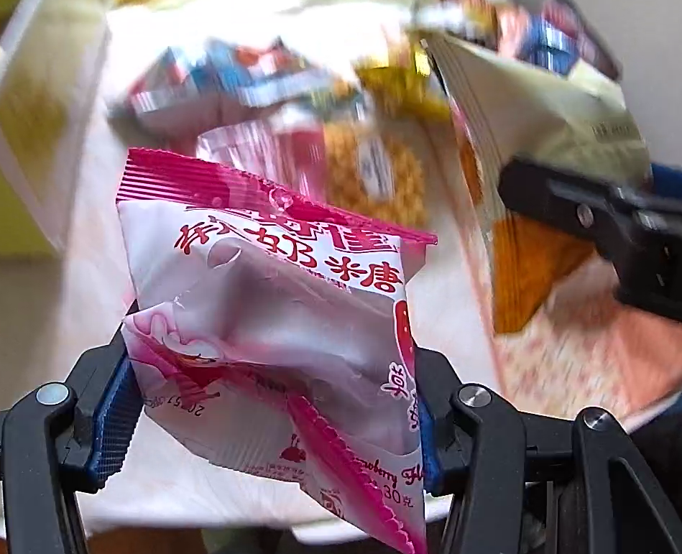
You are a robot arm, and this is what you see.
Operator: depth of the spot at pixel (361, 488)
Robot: 8.8 centimeters
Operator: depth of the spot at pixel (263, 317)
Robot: 8.6 centimeters
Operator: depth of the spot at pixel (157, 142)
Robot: 26.9 centimeters
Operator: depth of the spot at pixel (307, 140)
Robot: 24.8 centimeters
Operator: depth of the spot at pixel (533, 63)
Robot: 28.4 centimeters
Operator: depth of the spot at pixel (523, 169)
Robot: 12.5 centimeters
